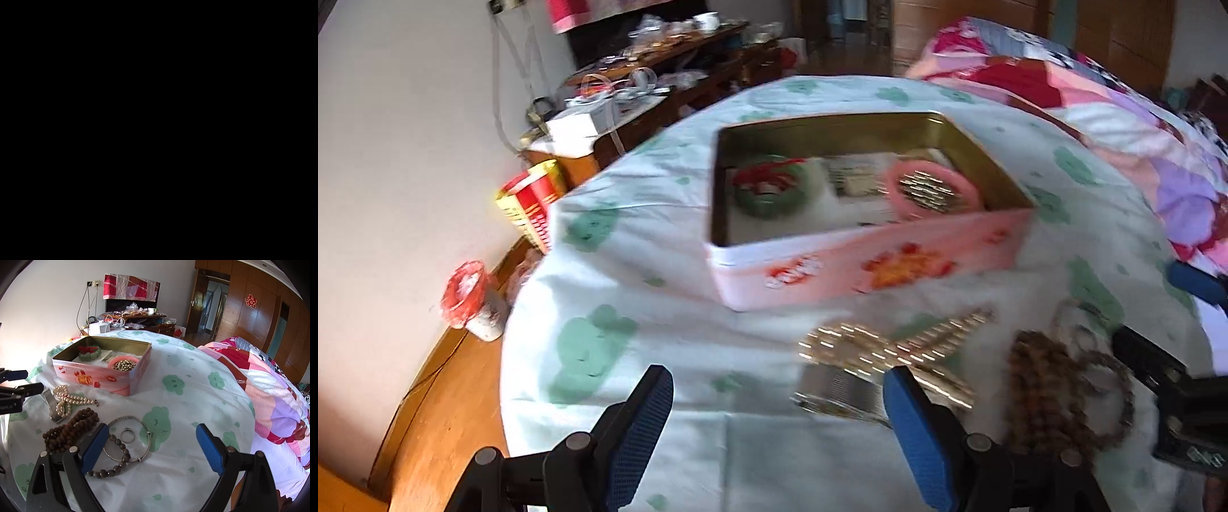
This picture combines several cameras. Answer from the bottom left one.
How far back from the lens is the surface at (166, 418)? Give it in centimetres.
Roughly 17.1 centimetres from the viewpoint.
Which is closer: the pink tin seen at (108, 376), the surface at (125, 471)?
The surface at (125, 471) is closest.
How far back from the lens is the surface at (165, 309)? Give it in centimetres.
Depth: 192.8 centimetres.
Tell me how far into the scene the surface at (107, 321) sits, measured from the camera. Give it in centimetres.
It's 120.8 centimetres away.
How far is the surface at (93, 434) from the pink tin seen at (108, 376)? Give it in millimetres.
The distance is about 115 millimetres.
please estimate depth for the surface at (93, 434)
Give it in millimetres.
About 82 millimetres from the camera.
